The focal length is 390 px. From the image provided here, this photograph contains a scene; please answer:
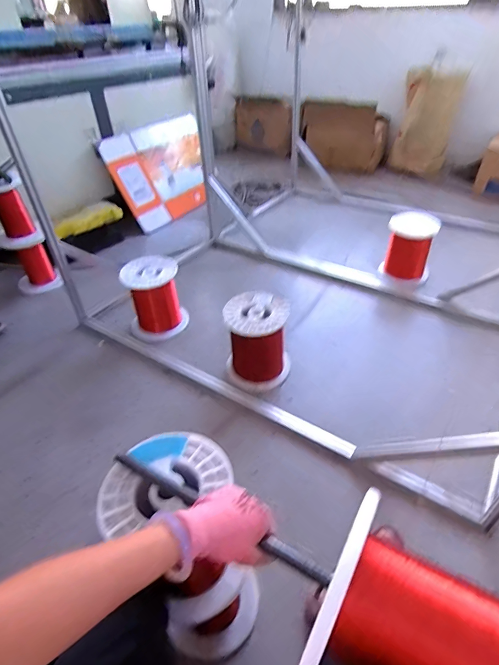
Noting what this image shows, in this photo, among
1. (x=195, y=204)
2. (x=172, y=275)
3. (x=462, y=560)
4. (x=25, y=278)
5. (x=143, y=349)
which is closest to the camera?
(x=462, y=560)

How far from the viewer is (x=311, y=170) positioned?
2.338 meters

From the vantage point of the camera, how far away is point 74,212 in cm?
187.8

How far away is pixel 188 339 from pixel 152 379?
0.270 meters

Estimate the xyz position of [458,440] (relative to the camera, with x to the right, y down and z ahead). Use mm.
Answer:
(420, 217, 761)

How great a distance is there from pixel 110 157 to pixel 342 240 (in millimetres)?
1407

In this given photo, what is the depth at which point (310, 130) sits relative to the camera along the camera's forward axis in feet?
8.455

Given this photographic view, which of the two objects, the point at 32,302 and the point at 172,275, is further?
the point at 32,302

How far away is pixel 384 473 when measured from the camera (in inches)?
37.75

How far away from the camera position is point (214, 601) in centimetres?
58.1

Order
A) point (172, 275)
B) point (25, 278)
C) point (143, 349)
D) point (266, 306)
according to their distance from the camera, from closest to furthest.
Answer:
point (266, 306) → point (172, 275) → point (143, 349) → point (25, 278)

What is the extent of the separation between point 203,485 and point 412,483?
649mm

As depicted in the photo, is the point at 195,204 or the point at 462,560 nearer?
the point at 462,560

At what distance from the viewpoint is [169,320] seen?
1413 mm

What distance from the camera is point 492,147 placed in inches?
88.91

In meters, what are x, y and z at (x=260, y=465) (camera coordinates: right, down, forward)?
(0.030, 0.348, 1.002)

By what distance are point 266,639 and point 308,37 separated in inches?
95.40

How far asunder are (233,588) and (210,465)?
0.222 metres

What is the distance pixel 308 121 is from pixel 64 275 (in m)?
1.834

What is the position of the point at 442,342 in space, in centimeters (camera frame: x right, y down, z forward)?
(75.0, 4.0, 148.2)

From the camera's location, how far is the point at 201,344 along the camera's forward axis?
150.6cm

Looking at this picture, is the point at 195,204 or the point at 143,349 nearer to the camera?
the point at 143,349

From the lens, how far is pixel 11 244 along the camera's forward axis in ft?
5.359
